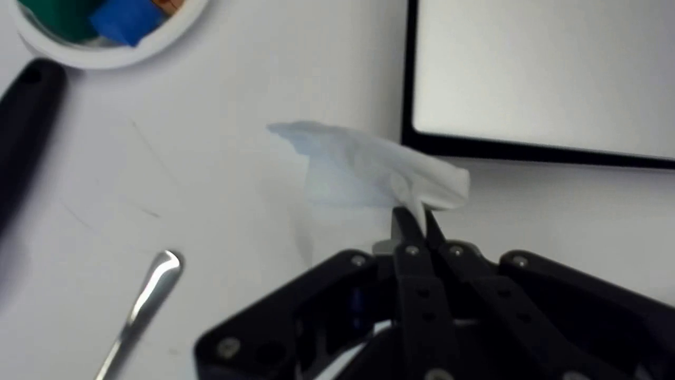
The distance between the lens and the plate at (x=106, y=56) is 0.248 metres.
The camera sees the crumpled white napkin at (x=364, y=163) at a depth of 0.173 metres.
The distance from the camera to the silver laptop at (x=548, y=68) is 0.189 metres.
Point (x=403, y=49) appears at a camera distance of 0.247 metres.
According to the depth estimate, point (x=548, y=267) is 0.117 metres from the camera.
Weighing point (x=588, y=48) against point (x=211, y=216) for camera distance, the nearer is point (x=588, y=48).
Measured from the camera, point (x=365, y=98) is 0.245 metres away.
